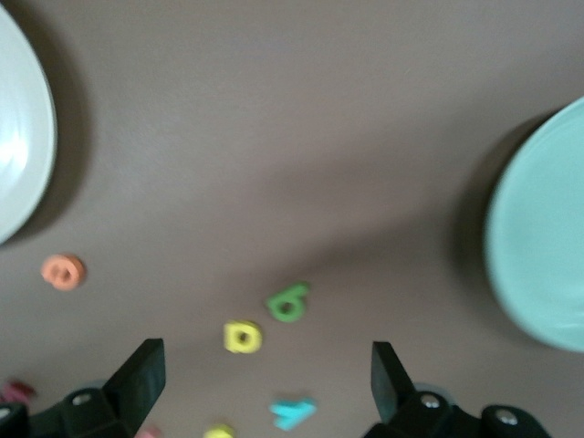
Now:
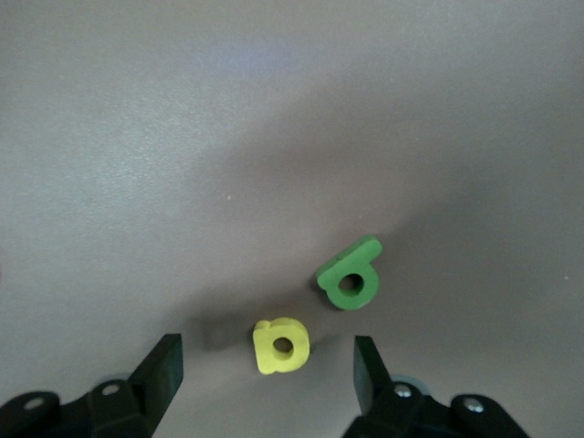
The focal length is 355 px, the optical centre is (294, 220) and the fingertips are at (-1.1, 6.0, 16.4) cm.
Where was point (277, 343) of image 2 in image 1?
[240, 335]
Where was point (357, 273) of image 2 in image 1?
[290, 302]
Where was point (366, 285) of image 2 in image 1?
[296, 309]
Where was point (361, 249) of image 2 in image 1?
[294, 289]
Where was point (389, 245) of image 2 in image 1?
[317, 288]
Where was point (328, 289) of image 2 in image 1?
[271, 308]
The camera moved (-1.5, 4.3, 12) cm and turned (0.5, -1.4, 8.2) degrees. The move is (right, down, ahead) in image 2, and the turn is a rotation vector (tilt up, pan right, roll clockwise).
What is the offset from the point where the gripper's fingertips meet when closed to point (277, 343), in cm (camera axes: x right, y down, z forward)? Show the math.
In image 1: (240, 335)
Lens distortion: small
With the camera's turn undone = (240, 335) rotated by (-0.5, 1.4, -8.2) degrees = (266, 344)
Shift in x = 266 - 277 = -11 px
Pixels from centre = 266 - 294 = -28 px
Depth = (focal length * move right - pixels from centre * move ahead) / shift = (355 * (-1.5) - (-28) * 12) / (-11) = (-532.5 - (-336)) / (-11) = -196.5 / (-11) = 17.9 cm
Right of the camera = (x - centre x) * depth / focal length = (277 - 294) * 17.9 / 355 = -0.9 cm
Down from the camera = (y - centre y) * depth / focal length = (343 - 220) * 17.9 / 355 = 6.2 cm
Offset = (right, down, depth) - fingertips = (-0.9, 6.2, 17.9) - (-1.1, 6.0, 16.4) = (0.2, 0.2, 1.5) cm
Would the fingertips close on that exact spot? maybe
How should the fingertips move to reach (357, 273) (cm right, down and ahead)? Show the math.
In image 1: (290, 302)
Lens distortion: small
With the camera's turn undone = (290, 302) rotated by (-0.5, 1.4, -8.2) degrees = (311, 304)
Shift in x = 311 - 357 = -46 px
Pixels from centre = 311 - 294 = 17 px
Depth = (focal length * move right - pixels from centre * move ahead) / shift = (355 * (-1.5) - 17 * 12) / (-46) = (-532.5 - 204) / (-46) = -736.5 / (-46) = 16.0 cm
Right of the camera = (x - centre x) * depth / focal length = (357 - 294) * 16.0 / 355 = 2.8 cm
Down from the camera = (y - centre y) * depth / focal length = (273 - 220) * 16.0 / 355 = 2.4 cm
Offset = (right, down, depth) - fingertips = (2.8, 2.4, 16.0) - (-1.1, 6.0, 16.4) = (3.9, -3.6, -0.4) cm
Would the fingertips close on that exact spot? no
